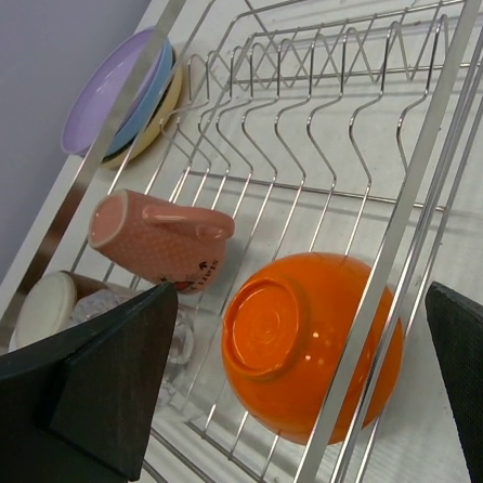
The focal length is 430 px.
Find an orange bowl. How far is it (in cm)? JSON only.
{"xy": [289, 317], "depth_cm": 22.0}
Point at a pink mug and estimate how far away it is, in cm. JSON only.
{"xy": [159, 239], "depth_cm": 30.4}
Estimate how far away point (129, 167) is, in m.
0.550
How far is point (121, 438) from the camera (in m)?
0.105
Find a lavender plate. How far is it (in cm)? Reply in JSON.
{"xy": [88, 115], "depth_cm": 61.5}
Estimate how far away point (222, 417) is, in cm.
31.7
